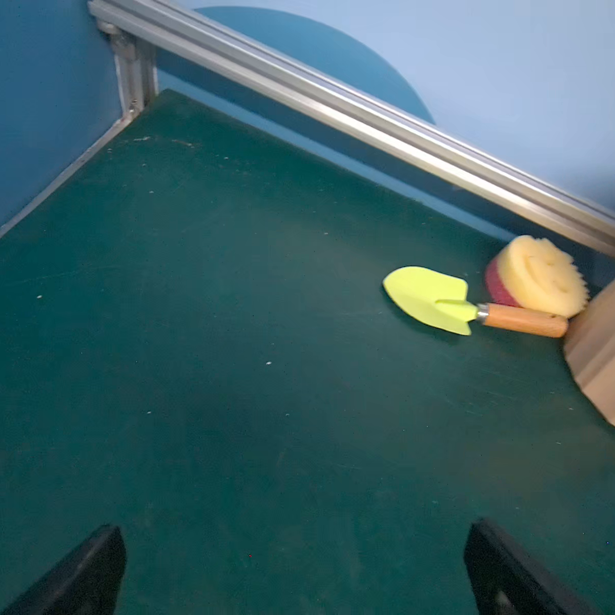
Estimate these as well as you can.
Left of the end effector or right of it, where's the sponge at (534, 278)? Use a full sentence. Relative to my fingers, the sponge at (534, 278) is on my right.
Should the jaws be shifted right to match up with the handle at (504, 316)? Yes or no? yes
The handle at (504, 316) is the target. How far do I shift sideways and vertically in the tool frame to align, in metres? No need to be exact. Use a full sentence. To center the handle at (504, 316) on the tool axis, the gripper moves 0.21 metres to the right and 0.06 metres down.
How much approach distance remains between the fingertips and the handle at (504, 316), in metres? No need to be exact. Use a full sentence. In the pointing direction, the distance still to close between the jaws and the handle at (504, 316) is 0.26 metres.
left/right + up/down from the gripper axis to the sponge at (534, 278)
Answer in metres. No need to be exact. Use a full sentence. The in-plane displacement from the gripper axis to the sponge at (534, 278) amounts to 0.26 metres to the right and 0.03 metres down.
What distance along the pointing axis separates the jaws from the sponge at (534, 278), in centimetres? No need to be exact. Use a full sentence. For the fingertips to be even with the sponge at (534, 278), the arm must advance 29 centimetres.
